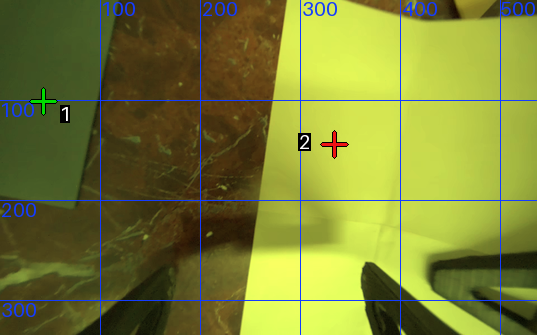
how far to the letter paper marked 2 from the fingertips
7.3 cm
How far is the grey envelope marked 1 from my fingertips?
11.8 cm
